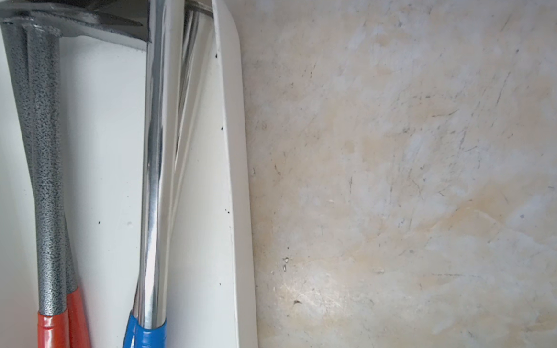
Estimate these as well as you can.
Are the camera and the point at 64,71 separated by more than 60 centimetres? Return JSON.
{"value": false}

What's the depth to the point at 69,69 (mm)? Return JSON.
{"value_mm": 263}

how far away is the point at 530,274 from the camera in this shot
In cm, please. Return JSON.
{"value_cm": 24.5}

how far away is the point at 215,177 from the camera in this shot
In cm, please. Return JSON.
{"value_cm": 26.8}

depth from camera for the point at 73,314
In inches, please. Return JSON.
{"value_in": 11.1}

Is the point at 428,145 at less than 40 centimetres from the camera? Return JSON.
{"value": true}

